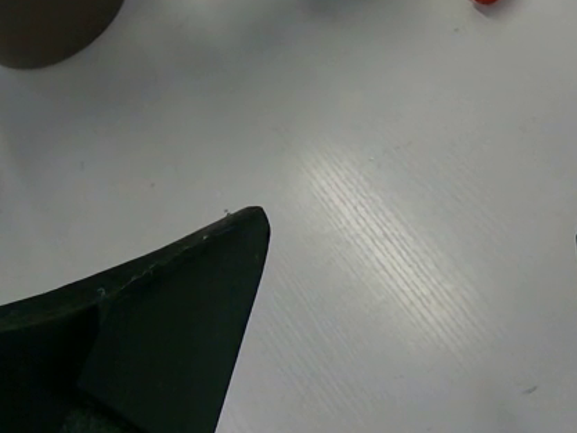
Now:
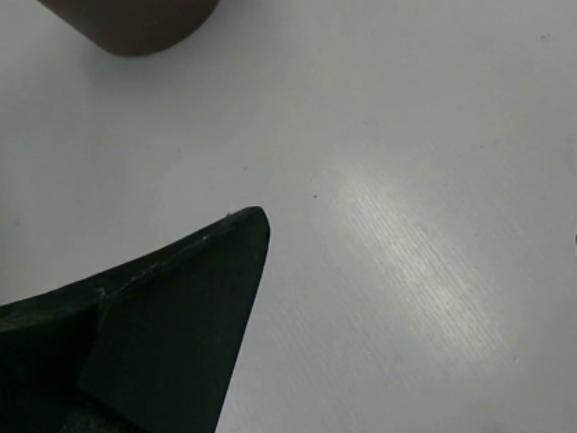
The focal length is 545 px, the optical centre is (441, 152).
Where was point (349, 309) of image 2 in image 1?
[265, 325]
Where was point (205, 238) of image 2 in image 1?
on the gripper
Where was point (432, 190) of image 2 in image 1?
[346, 196]
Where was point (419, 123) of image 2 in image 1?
[333, 126]
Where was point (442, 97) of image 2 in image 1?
[355, 97]
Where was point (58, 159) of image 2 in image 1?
out of view
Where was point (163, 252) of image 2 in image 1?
on the gripper
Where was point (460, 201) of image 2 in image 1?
[374, 206]
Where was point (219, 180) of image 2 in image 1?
[128, 197]
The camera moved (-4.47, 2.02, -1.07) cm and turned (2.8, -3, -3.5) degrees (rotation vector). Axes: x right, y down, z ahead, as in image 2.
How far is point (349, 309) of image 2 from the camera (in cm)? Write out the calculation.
Same point in image 1: (265, 325)
Lens distortion: small
Corrected for the turn = (265, 325) rotated by (-2.8, 3, 3.5) degrees = (282, 341)
Shift in x = 282 - 349 = -67 px
Pixels from centre = 282 - 441 = -159 px
Depth = (focal length * move right - pixels from centre * move ahead) / shift = (545 * (-4.47) - (-159) * (-1.07)) / (-67) = (-2436.15 - 170.13) / (-67) = -2606.28 / (-67) = 38.9 cm
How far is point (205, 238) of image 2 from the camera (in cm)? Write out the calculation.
Same point in image 1: it moves with the camera, so can't triangulate
Depth by eye ~ 11.6 cm
